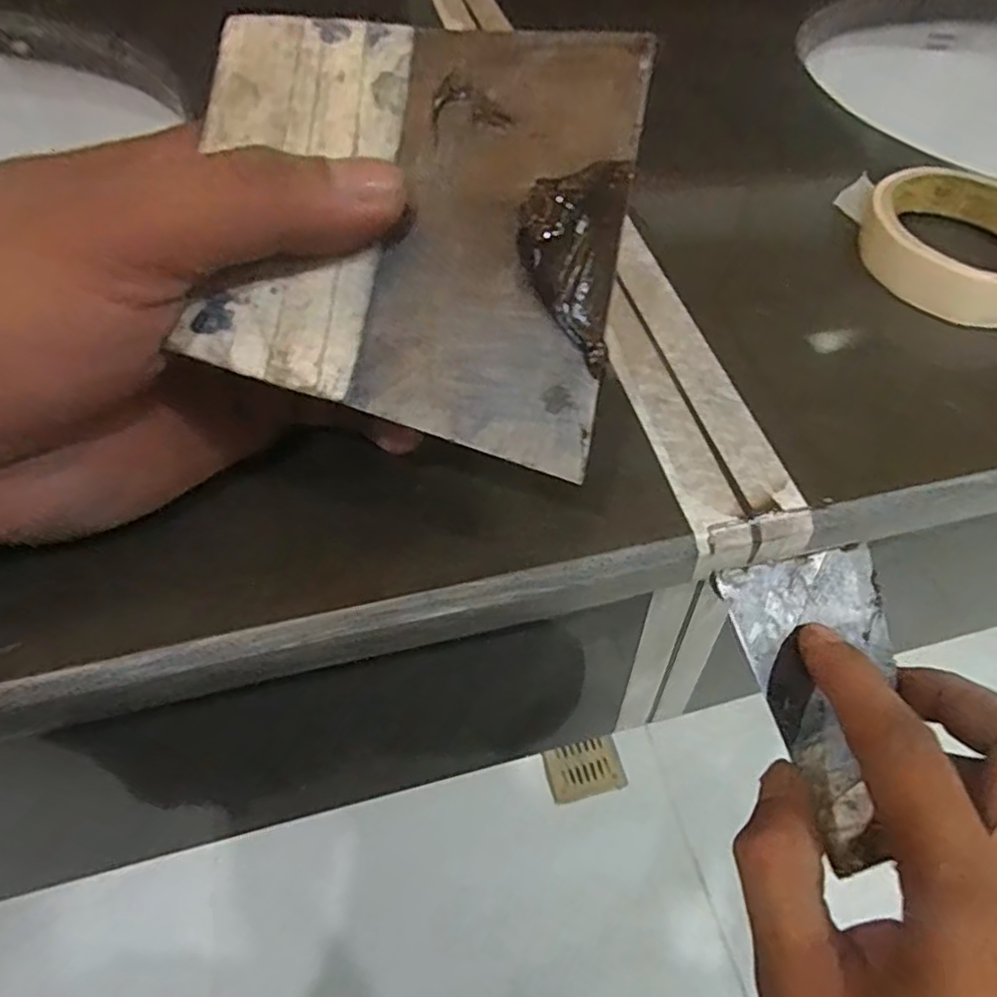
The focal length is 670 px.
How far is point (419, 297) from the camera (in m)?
0.148
